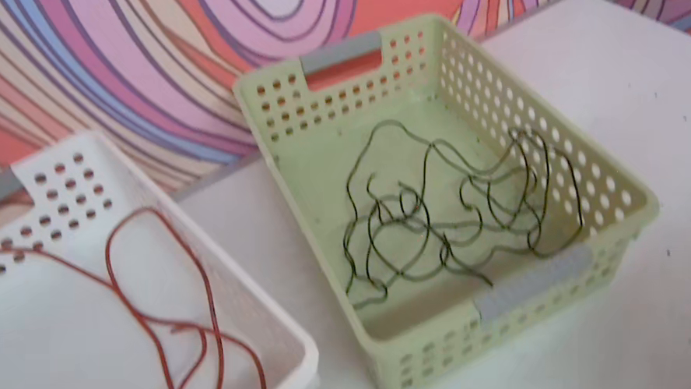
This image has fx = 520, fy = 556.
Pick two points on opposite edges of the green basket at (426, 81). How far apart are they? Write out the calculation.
Actual size ~ 22.4 cm
Edges: (310, 243), (565, 119)
Size in pixels = sqrt((565 - 310)**2 + (243 - 119)**2) = 284 px
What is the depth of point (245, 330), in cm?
36.5
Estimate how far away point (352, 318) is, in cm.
28.8
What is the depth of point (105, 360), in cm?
37.4
